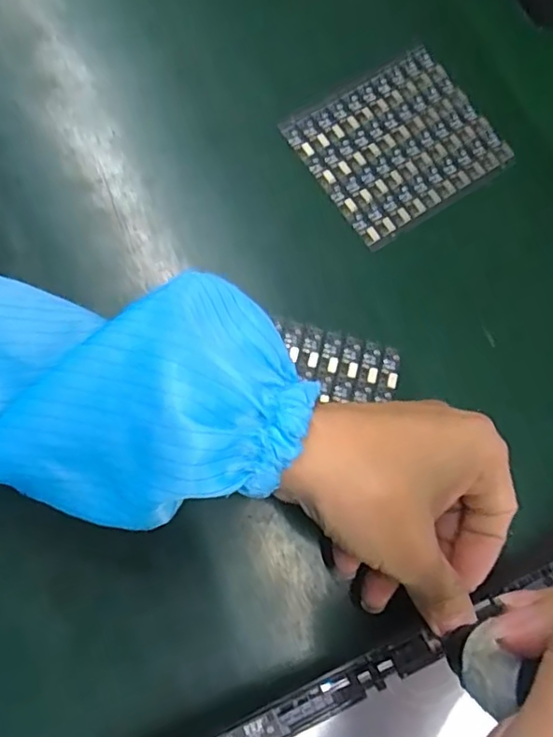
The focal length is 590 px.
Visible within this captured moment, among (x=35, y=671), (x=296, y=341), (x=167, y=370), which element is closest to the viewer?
(x=167, y=370)

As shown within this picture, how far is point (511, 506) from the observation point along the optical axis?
24.7 centimetres

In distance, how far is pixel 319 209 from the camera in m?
0.321

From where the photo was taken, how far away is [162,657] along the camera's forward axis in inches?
9.98

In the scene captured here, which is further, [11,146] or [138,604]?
[11,146]

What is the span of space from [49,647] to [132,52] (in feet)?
1.008

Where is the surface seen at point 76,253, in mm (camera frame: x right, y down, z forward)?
(-106, -60, 307)

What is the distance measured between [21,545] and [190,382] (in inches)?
5.27

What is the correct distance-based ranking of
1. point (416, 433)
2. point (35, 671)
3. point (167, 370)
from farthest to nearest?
1. point (35, 671)
2. point (416, 433)
3. point (167, 370)

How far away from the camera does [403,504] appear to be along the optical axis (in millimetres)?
214

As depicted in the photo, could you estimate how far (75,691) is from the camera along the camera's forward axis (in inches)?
9.58

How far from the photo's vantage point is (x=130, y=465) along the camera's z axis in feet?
0.624

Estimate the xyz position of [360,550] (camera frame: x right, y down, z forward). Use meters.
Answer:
(0.030, 0.067, 0.217)

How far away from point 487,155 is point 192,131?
0.159m

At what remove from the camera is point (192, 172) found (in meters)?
0.318

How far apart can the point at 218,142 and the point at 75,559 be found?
22.6 centimetres

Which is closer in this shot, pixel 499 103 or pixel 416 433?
pixel 416 433

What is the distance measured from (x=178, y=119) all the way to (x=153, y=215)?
0.057 metres

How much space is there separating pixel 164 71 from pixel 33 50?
0.076 m

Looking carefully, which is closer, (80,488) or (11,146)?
(80,488)

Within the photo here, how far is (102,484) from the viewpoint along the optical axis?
200 mm

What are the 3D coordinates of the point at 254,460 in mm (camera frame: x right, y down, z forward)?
(-8, 32, 202)

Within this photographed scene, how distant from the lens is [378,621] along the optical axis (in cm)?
26.7
